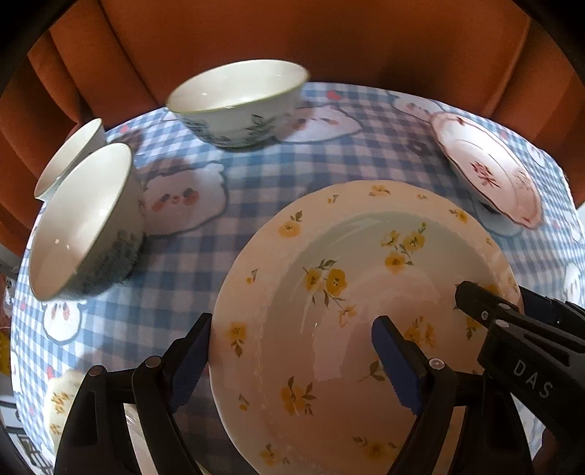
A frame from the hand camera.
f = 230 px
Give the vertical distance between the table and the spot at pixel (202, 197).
0.0 inches
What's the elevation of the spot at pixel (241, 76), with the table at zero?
2.2 inches
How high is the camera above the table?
5.5 inches
